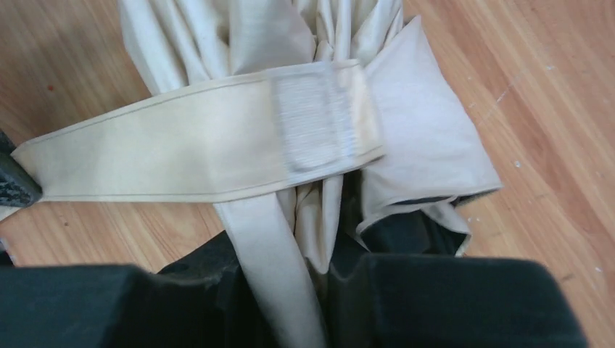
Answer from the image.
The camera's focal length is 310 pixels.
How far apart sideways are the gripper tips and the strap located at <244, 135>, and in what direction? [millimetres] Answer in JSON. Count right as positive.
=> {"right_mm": -9}
